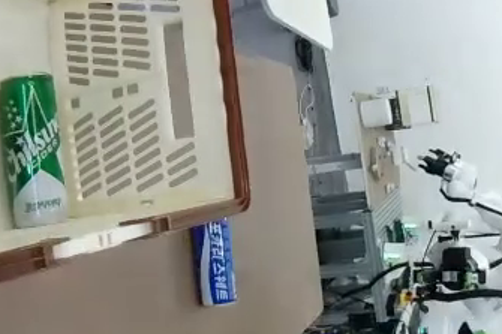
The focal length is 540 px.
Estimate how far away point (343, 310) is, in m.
2.922
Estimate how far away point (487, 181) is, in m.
4.210
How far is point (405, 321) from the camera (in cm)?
305.0
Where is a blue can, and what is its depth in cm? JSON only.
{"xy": [212, 238], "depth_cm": 74.9}
